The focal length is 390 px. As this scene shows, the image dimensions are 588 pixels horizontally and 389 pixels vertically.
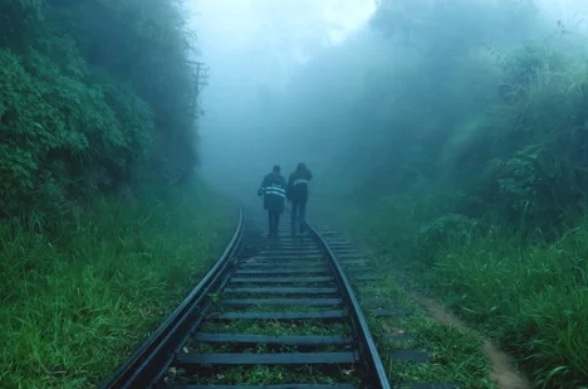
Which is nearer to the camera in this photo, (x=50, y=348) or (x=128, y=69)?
(x=50, y=348)

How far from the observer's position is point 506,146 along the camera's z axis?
8280mm

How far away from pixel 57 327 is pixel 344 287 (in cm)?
354

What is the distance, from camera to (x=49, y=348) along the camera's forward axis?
11.7ft

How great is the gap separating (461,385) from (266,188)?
315 inches

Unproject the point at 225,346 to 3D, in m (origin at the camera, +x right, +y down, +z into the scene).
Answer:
(-0.72, 1.59, 4.00)

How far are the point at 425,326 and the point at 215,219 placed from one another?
10.3 meters

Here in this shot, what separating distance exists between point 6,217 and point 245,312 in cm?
335

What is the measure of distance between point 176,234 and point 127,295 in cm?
392

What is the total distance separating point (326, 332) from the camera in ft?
14.2

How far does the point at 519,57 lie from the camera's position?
9064mm

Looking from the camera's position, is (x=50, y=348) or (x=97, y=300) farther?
(x=97, y=300)

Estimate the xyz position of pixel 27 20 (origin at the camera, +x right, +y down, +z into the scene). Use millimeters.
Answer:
(-4151, -2688, 6085)

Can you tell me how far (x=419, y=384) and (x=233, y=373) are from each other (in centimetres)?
161

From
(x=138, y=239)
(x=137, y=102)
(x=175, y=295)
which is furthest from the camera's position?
(x=137, y=102)

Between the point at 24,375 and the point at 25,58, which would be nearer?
the point at 24,375

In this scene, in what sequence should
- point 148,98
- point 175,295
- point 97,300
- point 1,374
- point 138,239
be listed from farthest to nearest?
point 148,98 > point 138,239 > point 175,295 > point 97,300 > point 1,374

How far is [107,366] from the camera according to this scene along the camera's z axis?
3.54 metres

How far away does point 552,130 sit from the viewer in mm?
7031

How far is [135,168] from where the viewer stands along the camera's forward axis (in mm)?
9007

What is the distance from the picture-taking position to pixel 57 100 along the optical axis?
626cm

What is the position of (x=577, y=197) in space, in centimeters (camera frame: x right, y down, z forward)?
(436, 5, 601)

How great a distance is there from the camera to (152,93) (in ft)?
38.7
